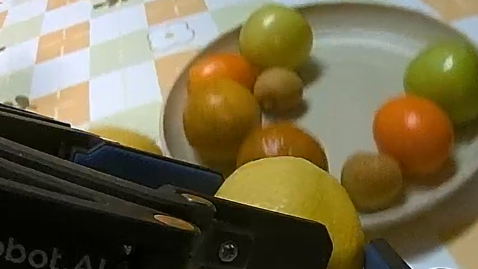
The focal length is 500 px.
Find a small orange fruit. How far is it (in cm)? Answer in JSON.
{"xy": [411, 128], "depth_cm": 23.5}
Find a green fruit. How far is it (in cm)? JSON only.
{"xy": [448, 74], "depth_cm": 24.9}
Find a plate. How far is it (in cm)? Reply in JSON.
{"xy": [363, 44], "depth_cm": 33.7}
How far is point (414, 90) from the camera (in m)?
0.263
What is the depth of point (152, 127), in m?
0.319
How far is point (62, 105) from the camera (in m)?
0.353
